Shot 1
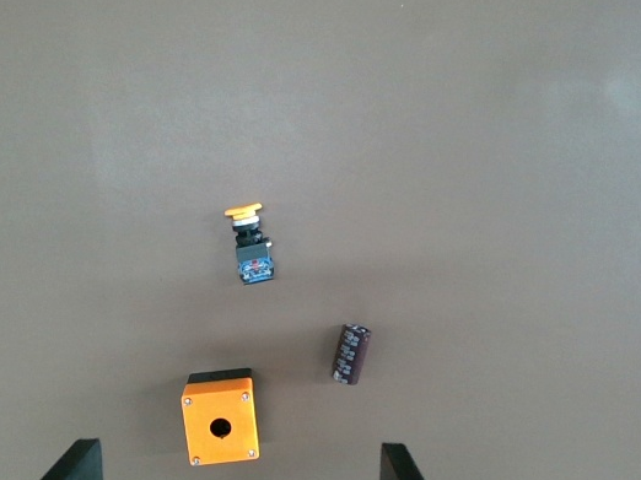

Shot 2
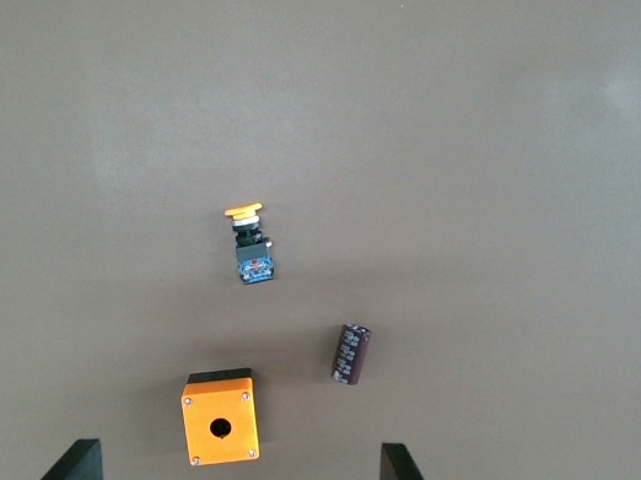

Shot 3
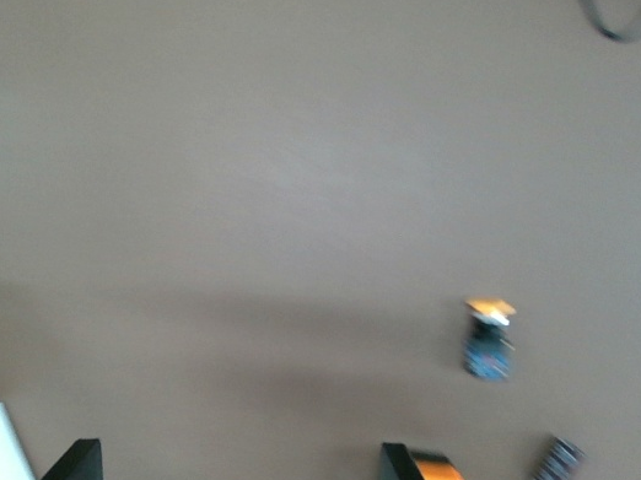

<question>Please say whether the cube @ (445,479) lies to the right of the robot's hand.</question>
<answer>Yes.</answer>
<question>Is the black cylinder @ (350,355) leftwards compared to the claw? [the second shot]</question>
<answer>No.</answer>
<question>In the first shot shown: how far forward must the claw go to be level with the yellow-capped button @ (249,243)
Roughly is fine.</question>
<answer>About 13 in.</answer>
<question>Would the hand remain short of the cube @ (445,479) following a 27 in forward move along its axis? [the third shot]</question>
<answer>No.</answer>
